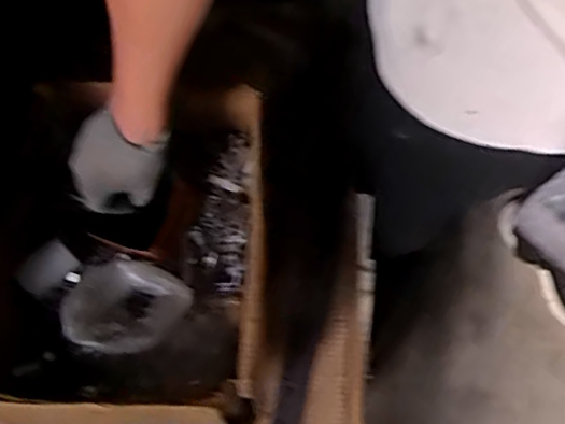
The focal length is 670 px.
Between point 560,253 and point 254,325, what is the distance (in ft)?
1.123

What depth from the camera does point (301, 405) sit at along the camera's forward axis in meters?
0.840

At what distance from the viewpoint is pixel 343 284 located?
88.9cm

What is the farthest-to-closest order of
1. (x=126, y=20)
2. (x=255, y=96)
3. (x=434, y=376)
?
(x=434, y=376) > (x=255, y=96) > (x=126, y=20)

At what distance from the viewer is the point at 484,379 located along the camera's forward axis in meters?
1.340

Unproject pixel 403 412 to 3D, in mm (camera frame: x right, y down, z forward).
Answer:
(237, 397, 1336)

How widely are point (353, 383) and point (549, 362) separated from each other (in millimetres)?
657

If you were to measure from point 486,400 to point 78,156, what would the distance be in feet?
3.270

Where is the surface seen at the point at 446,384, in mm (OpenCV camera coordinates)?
(324, 343, 1345)

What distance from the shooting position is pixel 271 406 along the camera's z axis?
0.829m

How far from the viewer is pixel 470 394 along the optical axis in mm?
1337

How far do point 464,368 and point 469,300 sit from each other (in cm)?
13.5

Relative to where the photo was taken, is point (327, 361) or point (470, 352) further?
point (470, 352)

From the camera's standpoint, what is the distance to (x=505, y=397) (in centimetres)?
132.5

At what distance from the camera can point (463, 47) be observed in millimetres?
435

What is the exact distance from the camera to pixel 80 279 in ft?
2.533

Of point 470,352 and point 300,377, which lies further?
point 470,352

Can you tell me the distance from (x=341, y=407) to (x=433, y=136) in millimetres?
377

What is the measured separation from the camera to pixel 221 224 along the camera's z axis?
79.4 centimetres

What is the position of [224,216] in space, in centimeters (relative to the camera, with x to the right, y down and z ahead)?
(-6.9, 0.6, 79.6)

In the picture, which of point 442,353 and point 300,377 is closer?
point 300,377

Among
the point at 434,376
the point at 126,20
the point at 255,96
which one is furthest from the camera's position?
the point at 434,376

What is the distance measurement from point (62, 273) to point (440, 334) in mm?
849
